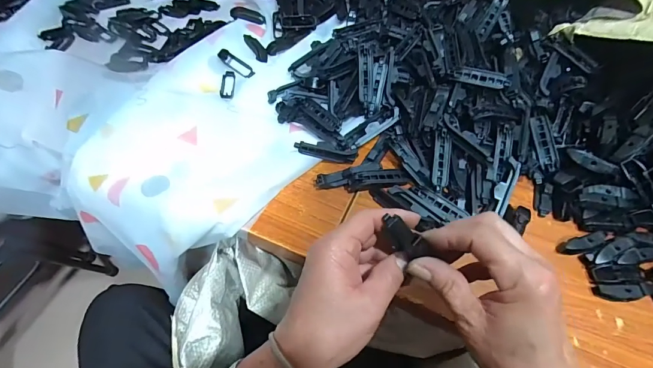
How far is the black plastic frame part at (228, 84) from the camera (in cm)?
49.5
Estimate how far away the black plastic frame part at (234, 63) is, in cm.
50.7
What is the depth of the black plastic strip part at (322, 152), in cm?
43.1
